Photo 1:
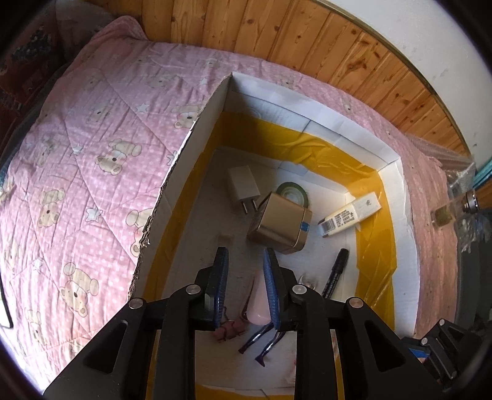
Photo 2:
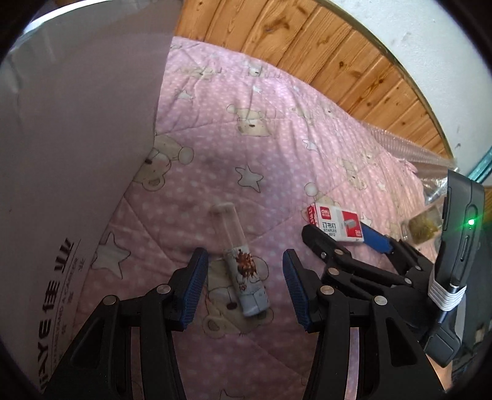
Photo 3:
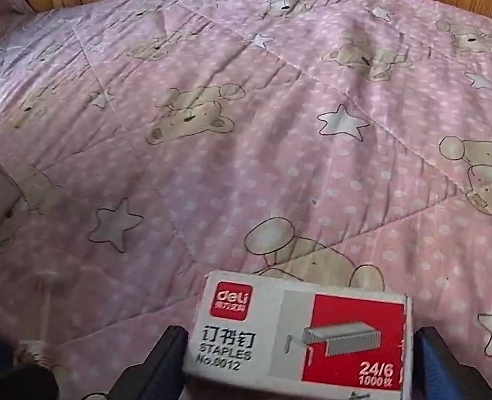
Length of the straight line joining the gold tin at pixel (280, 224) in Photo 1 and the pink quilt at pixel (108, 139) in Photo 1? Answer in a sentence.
The pink quilt at pixel (108, 139) in Photo 1 lies at a distance from the gold tin at pixel (280, 224) in Photo 1 of about 10.5in.

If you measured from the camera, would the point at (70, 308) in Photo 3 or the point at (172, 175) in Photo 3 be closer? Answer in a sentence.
Of the point at (172, 175) in Photo 3 and the point at (70, 308) in Photo 3, the one nearer the lens is the point at (70, 308) in Photo 3.

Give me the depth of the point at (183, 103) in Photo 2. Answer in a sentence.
The point at (183, 103) in Photo 2 lies at roughly 7.2in from the camera.

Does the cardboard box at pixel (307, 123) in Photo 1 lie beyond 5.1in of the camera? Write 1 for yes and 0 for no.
1

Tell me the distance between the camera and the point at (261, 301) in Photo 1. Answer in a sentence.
The point at (261, 301) in Photo 1 appears at a camera distance of 6.2in.

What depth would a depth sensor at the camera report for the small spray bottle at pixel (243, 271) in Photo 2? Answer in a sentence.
Looking through the camera, the small spray bottle at pixel (243, 271) in Photo 2 is about 4.6in away.

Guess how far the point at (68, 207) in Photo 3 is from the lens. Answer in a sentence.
The point at (68, 207) in Photo 3 appears at a camera distance of 6.8in.

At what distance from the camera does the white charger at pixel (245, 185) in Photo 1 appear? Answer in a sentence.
The camera is separated from the white charger at pixel (245, 185) in Photo 1 by 8.6in.

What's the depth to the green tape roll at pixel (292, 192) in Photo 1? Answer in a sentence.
The camera is separated from the green tape roll at pixel (292, 192) in Photo 1 by 9.7in.

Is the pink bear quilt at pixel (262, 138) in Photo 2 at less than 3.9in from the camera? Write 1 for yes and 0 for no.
0

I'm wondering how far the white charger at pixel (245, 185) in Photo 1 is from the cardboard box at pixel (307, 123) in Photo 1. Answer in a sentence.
The actual distance between the cardboard box at pixel (307, 123) in Photo 1 and the white charger at pixel (245, 185) in Photo 1 is close to 3.9in.

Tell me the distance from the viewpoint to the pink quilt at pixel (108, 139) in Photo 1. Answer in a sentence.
The estimated depth of the pink quilt at pixel (108, 139) in Photo 1 from the camera is 8.5in.

